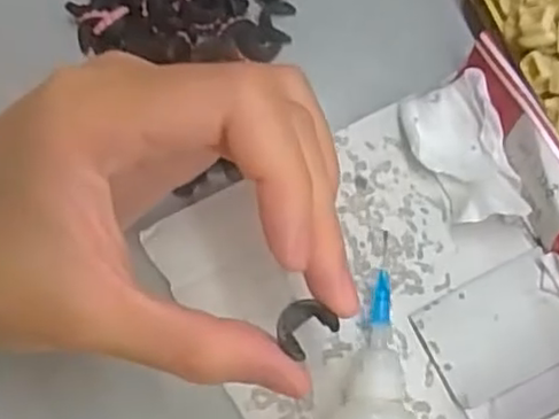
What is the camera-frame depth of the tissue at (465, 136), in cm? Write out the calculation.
Edge pixels: (470, 69), (526, 221)
Real size parallel to the image plane ≈ 5.6 cm
Size in the image = sqrt((526 - 470)^2 + (221 - 69)^2) = 162 px
Focal length ≈ 740 px
Distance = focal length * real size / size in the image = 740 * 5.6 / 162 = 25.6 cm
